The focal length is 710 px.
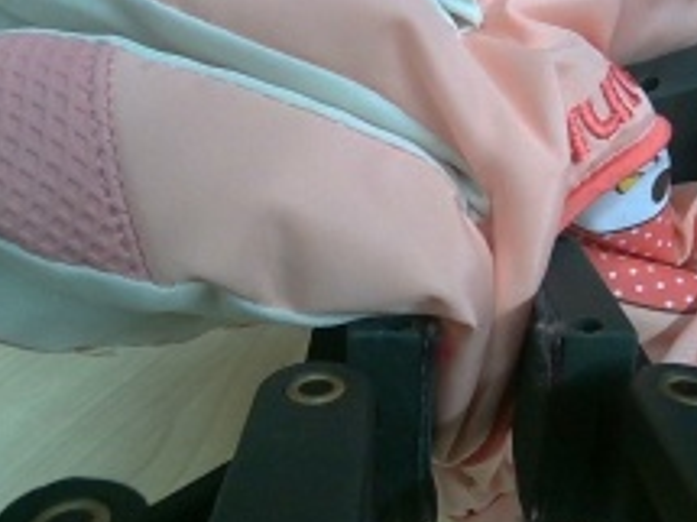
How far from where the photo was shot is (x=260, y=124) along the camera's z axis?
6.7 centimetres

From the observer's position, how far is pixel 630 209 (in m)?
0.086

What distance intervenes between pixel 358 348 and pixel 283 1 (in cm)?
3.5

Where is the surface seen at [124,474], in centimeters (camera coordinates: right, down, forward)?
(-6.6, 6.4, 21.4)

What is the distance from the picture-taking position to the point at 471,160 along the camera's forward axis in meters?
0.072

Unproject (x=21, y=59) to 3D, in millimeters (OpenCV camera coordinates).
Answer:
(-29, -18, 64)

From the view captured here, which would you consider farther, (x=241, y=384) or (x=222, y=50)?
(x=241, y=384)

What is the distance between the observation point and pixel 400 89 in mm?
70

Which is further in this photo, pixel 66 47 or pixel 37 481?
pixel 37 481

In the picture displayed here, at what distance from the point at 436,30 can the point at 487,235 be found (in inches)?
0.88

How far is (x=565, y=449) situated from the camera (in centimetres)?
7.2

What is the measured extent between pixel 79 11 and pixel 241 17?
1.5 cm

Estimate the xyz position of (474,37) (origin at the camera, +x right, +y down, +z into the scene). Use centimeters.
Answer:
(1.3, -2.3, 7.2)

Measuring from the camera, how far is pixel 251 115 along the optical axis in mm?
67

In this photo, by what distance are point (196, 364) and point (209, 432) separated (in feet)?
0.073

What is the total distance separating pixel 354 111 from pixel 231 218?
0.054ft

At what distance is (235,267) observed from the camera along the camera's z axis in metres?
0.069

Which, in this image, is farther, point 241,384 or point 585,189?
point 241,384

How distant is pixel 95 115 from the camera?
6.4 cm

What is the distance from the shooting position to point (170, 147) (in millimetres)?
65
